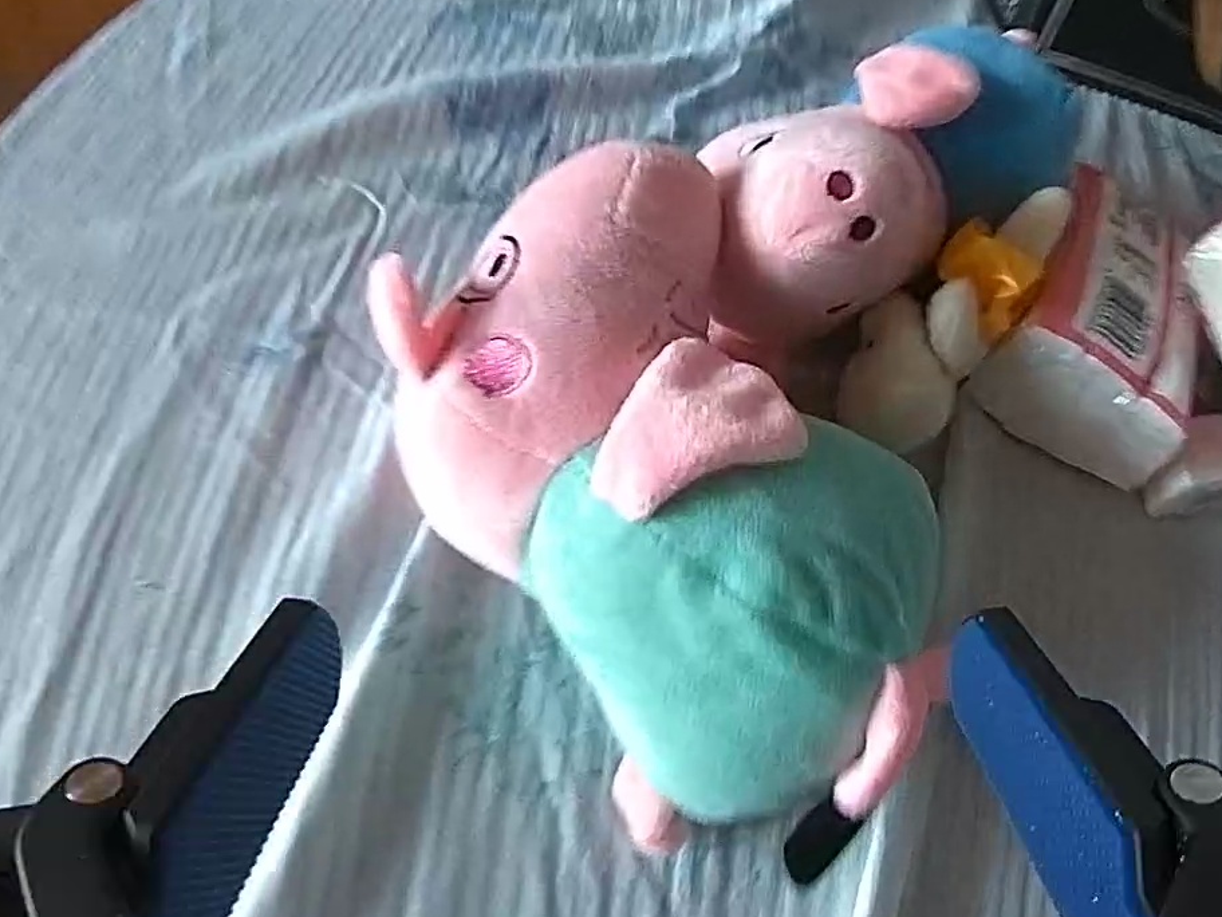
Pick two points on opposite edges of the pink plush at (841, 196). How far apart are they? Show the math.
Actual size ≈ 5.7 cm
Edge pixels: (798, 114), (891, 291)
Size in pixels = √((891 - 798)² + (291 - 114)²) = 200 px
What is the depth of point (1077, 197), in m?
0.282
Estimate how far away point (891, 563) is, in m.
0.185
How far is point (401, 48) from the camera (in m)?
0.372
